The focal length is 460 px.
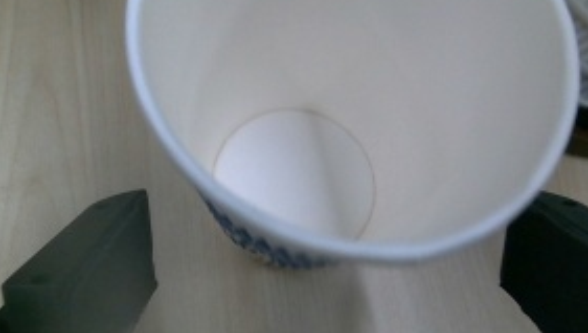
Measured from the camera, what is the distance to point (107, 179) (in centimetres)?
15.4

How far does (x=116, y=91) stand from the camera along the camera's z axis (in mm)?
166

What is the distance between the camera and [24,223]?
145 millimetres

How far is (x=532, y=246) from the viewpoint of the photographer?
8.5 centimetres

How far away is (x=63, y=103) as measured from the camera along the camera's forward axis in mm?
162

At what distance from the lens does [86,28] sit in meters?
0.174

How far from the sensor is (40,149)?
15.4 cm

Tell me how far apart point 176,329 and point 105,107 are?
0.269 ft

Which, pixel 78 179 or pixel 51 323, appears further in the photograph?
pixel 78 179

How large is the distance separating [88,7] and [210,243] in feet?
0.346

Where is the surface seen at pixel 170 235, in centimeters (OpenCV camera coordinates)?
(-4.1, 2.3, 15.0)

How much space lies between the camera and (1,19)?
171mm

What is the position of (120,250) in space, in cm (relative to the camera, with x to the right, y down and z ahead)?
(-2.9, 1.4, 7.6)

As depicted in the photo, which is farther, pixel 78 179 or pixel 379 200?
pixel 78 179

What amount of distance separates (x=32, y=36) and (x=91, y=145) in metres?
0.051

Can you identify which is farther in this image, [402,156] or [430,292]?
[430,292]

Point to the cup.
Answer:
(346, 91)

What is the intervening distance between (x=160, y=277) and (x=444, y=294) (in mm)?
96
